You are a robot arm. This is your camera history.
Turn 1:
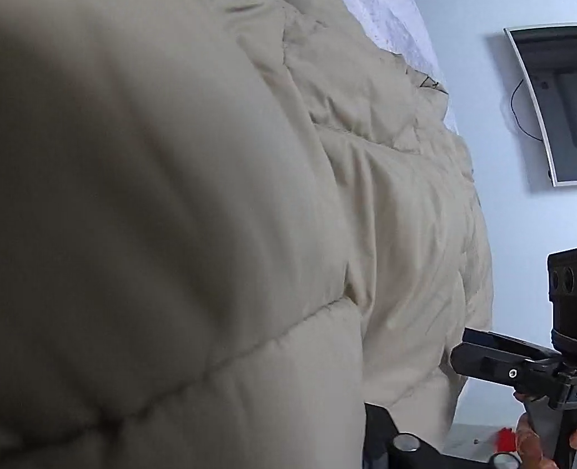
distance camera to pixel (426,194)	14.8 centimeters.
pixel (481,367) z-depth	17.4 centimeters.
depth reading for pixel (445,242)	15.7 centimeters.
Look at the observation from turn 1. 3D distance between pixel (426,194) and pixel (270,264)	11.0 centimeters.
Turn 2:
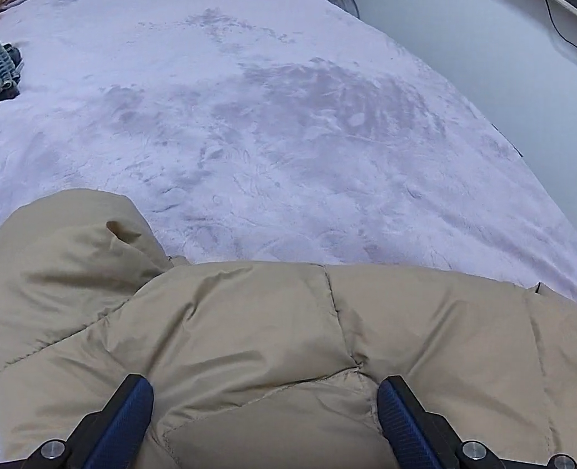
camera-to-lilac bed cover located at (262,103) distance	36.0 centimeters.
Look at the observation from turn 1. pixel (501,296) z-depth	134.6 centimeters.
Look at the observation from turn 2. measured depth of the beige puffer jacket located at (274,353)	12.5 centimeters.
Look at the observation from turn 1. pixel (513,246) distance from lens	131.0 centimeters.
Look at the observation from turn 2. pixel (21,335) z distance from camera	11.3 centimeters.
